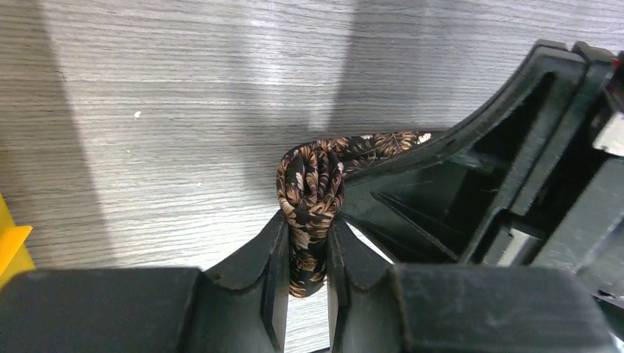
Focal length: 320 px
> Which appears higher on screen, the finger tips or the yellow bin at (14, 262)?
The finger tips
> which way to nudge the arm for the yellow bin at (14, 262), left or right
Left
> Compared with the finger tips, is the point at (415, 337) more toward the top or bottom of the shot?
Bottom
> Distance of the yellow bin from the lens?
13.4 centimetres
